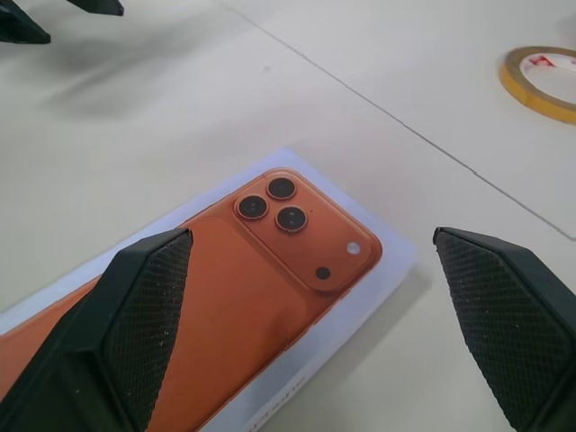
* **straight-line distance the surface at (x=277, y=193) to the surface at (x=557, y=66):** 12.7 in
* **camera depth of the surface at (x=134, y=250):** 3.0 in
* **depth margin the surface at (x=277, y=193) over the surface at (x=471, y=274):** 4.2 in
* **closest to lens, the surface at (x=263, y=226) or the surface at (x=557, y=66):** The surface at (x=263, y=226)
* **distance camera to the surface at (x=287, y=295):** 6.2 in
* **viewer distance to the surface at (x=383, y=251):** 6.8 in
